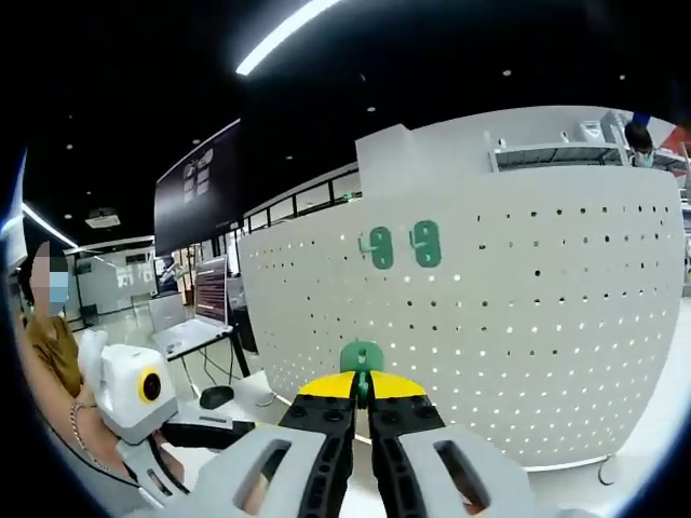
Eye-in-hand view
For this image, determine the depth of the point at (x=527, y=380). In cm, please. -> Roughly 16.1 cm.
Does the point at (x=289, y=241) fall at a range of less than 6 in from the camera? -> No.
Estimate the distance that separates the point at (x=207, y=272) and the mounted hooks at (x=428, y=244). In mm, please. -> Roughly 854 mm.
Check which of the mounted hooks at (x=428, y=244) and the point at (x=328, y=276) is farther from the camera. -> The point at (x=328, y=276).
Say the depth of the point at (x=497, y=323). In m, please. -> Roughly 0.180 m.
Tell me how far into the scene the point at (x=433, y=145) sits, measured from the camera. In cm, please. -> Roughly 237.3 cm.
